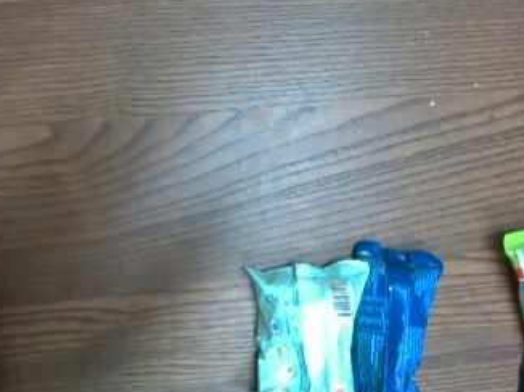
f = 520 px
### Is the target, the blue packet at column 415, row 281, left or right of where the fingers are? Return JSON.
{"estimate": "right"}

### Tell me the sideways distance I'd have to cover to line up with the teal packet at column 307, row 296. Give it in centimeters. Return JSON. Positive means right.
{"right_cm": 4.8}

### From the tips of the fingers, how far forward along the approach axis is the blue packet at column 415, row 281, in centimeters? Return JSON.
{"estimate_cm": 22.6}

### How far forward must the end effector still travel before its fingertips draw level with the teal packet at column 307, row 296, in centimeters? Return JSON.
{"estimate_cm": 21.2}

